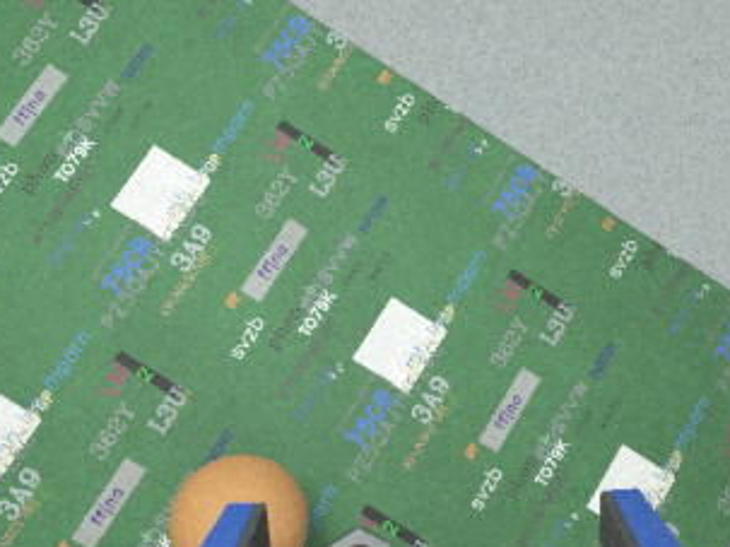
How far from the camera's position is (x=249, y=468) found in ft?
1.139

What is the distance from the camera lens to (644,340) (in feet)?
1.366

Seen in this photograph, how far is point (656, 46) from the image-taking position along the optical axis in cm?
135.6

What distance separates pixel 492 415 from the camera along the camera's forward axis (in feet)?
1.331

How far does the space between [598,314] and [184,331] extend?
235mm

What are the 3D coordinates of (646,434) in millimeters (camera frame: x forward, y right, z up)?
(406, 163, -93)

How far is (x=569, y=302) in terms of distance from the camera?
0.420 metres

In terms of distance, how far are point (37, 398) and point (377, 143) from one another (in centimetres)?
23.3

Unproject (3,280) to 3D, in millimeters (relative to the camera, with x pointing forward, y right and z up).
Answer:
(414, -193, -5)

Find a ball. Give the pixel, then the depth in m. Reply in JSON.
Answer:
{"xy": [237, 487], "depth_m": 0.337}

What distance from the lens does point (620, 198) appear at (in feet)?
4.255

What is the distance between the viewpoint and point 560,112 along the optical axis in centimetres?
132.5

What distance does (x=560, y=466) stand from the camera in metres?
0.401
